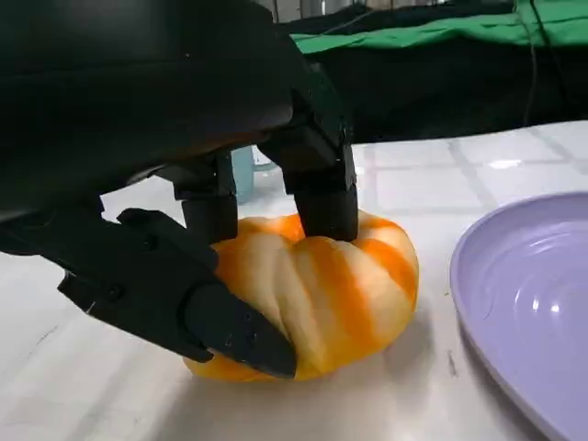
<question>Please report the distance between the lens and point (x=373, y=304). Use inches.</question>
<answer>5.2 inches</answer>
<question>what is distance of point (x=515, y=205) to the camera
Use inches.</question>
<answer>8.2 inches</answer>
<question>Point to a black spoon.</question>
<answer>black spoon not visible</answer>
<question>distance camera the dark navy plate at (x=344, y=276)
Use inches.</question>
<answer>not found</answer>
